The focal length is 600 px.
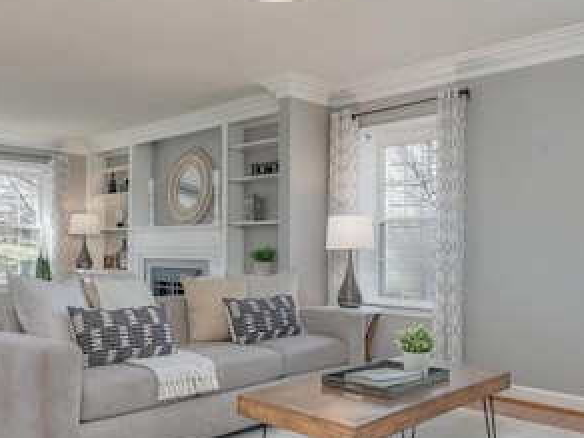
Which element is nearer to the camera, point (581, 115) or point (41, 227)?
point (581, 115)

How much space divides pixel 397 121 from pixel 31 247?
17.1ft

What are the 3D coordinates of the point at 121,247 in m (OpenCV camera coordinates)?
(-2.29, 0.39, 8.14)

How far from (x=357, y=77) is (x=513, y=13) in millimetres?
1667

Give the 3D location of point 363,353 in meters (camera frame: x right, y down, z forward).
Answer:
(0.52, 0.98, 4.32)

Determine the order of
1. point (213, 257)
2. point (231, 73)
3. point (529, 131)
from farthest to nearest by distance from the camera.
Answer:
point (213, 257)
point (231, 73)
point (529, 131)

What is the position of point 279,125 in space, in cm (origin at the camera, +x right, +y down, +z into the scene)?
(-11, -87, 563)

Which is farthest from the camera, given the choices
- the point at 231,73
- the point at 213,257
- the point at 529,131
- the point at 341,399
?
the point at 213,257

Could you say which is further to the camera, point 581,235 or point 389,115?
point 389,115

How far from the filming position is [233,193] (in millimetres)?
6205

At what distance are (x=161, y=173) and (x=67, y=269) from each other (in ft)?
6.34

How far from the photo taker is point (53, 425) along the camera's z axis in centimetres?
259

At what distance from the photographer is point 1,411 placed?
2847 mm

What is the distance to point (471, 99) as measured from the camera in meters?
4.67

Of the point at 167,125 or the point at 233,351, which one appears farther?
the point at 167,125

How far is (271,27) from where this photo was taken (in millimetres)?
4076

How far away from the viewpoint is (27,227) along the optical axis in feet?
25.8

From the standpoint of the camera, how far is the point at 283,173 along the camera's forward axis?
5315 millimetres

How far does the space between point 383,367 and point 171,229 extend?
4.24m

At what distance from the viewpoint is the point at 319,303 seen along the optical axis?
17.9 feet

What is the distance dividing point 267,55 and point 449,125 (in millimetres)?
1507

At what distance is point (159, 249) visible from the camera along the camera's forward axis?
6.98m

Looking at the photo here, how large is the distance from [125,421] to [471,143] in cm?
323
